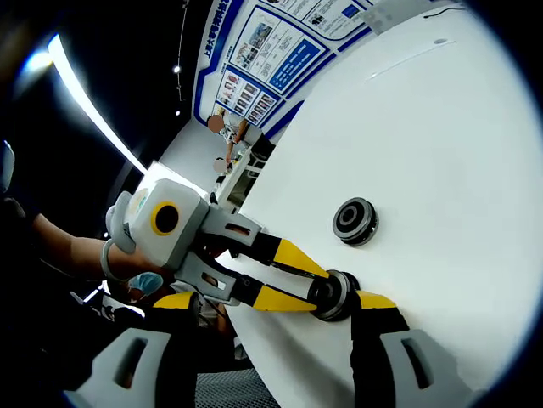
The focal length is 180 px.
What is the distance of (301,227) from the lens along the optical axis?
24.4cm

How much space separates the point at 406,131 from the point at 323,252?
171 mm

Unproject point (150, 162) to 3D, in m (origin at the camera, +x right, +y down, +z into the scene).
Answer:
(-2.849, -1.094, 3.301)

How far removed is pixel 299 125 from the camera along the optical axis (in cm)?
58.5

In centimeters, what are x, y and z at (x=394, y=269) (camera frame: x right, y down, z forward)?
(8.7, 4.3, 10.6)

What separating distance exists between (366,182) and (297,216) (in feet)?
0.394

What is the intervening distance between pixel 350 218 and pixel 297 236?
0.102m

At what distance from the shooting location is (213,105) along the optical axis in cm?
309.1

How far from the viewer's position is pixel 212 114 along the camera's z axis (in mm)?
3370

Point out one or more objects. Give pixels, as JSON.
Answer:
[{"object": "dark outer band", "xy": [322, 300]}]

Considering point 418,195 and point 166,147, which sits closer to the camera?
point 418,195

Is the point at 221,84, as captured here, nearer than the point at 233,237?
No

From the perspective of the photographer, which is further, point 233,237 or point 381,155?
point 381,155

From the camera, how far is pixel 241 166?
196.7cm

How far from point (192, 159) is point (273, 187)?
12.917 ft

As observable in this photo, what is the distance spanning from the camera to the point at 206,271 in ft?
0.468

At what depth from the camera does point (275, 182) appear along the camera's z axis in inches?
17.88

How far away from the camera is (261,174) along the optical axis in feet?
2.092
